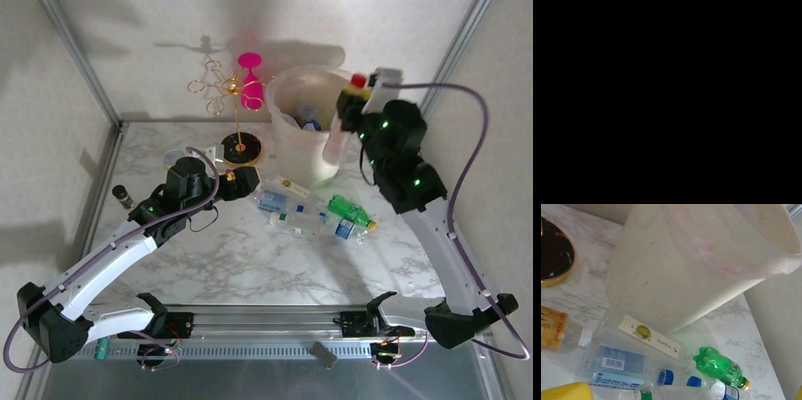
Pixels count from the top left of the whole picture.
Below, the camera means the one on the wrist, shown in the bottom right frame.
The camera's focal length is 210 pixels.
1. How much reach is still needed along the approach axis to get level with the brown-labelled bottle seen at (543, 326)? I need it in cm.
Roughly 17.0 centimetres.
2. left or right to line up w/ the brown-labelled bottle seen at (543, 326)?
Looks like left.
